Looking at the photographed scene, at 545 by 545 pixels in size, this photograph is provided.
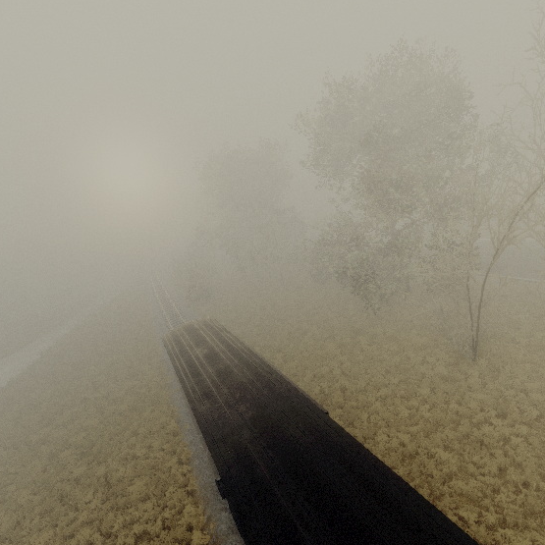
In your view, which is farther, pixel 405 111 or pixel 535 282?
pixel 535 282

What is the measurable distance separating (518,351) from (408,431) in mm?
8610

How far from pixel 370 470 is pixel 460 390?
1112 centimetres

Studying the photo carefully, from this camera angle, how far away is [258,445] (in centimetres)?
859

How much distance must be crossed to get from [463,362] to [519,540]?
9.49m

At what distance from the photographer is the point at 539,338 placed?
707 inches

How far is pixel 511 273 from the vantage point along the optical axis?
2649cm

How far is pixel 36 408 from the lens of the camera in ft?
88.5

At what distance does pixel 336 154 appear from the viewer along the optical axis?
1043 inches

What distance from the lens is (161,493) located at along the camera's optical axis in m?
14.3

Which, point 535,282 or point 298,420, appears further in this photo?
point 535,282

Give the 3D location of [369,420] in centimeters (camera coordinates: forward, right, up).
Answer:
(1560, 491, -755)

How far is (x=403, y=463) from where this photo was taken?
1298 cm

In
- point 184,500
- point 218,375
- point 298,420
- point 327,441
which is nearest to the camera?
point 327,441

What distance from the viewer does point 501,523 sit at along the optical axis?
396 inches

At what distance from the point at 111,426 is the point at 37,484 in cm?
467

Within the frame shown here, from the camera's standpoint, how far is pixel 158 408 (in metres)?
21.4

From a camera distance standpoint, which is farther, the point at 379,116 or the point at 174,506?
the point at 379,116

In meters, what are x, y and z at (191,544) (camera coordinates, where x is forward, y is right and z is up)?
(11.63, -3.12, -10.55)

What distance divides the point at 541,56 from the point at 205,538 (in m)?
25.7

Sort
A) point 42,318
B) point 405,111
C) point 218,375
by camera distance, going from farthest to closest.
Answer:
point 42,318, point 405,111, point 218,375

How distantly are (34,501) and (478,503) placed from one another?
20.8m
